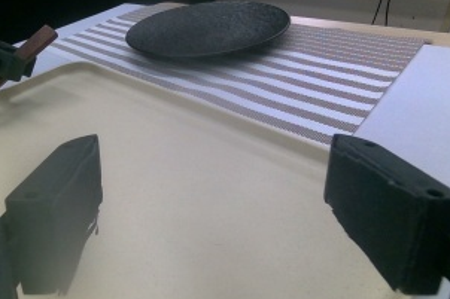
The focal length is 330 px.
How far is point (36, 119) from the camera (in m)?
0.309
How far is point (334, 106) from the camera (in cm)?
26.6
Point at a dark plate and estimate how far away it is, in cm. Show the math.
Location: (207, 29)
Endpoints: (125, 39), (290, 19)
Size in pixels = √((290 − 125)² + (39 − 19)²) = 166 px
True size ≈ 20.2 cm
Distance from the camera = focal length × true size / size in pixels = 330 × 20.2 / 166 = 40.2 cm
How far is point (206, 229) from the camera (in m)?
0.181
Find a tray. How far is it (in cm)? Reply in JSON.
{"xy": [222, 240], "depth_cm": 17.5}
